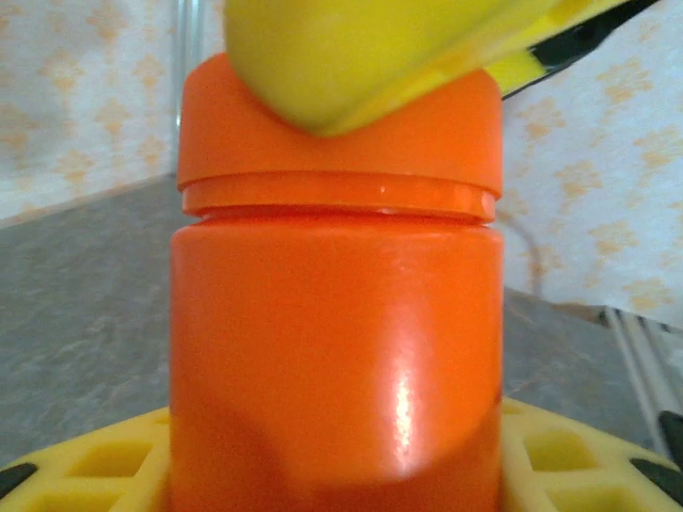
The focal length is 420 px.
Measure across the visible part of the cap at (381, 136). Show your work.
Real span ≈ 4.7 cm
Edges: (180, 133), (500, 139)
Span in pixels = √((500 − 180)² + (139 − 133)²) = 320 px
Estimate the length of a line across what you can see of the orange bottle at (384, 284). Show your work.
Real span ≈ 4.8 cm
Edges: (172, 283), (501, 285)
Span in pixels = √((501 − 172)² + (285 − 283)²) = 329 px
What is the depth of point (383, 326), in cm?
5.1
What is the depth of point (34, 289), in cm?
39.6
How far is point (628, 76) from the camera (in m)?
0.493
